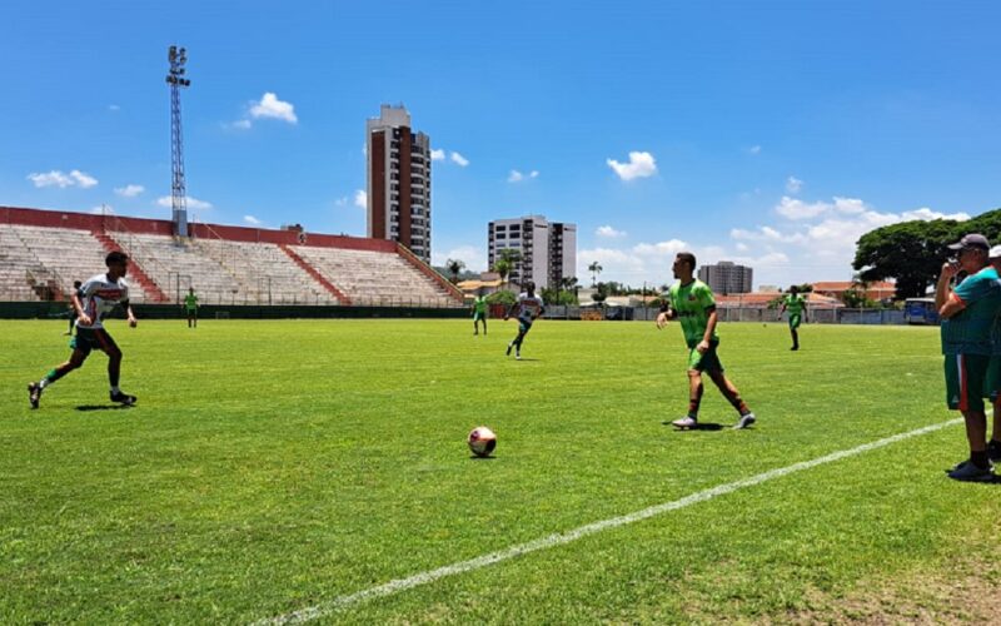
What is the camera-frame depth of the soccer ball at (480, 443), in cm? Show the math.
Edge pixels: (482, 426), (482, 457)
Real size across the view ~ 28.6 cm
Apparent size = 457 - 426 = 31 px
Focal length ~ 760 px
Distance from the camera = focal length * real size / apparent size = 760 * 28.6 / 31 = 701.2 cm
